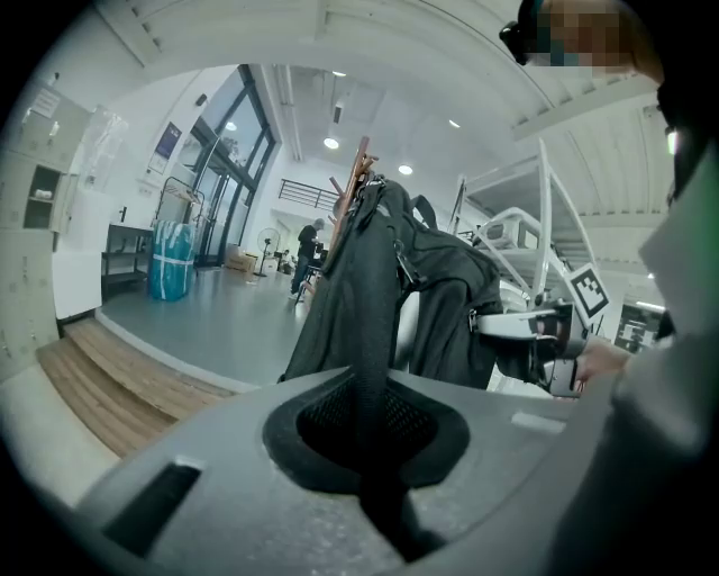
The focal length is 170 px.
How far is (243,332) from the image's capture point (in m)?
1.48

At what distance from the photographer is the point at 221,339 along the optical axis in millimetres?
1215

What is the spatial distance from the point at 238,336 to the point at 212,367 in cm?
51.5

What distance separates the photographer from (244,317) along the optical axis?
5.861 ft

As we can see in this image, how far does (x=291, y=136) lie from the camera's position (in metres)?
4.37

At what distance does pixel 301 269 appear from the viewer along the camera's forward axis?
3.02 meters

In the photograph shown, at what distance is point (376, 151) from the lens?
488.3 cm

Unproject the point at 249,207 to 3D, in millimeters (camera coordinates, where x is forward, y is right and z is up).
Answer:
(4626, -3498, 2482)

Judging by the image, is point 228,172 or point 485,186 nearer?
point 485,186

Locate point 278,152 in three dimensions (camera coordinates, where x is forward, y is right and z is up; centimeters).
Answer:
(451.8, -271.4, 444.1)

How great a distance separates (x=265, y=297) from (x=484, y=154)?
6.80 metres

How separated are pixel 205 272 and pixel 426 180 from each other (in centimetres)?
753.4

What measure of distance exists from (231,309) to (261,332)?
65.3 centimetres

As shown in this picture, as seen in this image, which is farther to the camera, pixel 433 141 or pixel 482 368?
pixel 433 141

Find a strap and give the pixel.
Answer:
[366, 316]

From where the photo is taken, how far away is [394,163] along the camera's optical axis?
5.30 meters

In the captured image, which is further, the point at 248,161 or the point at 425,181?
the point at 425,181

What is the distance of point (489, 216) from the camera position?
1060mm
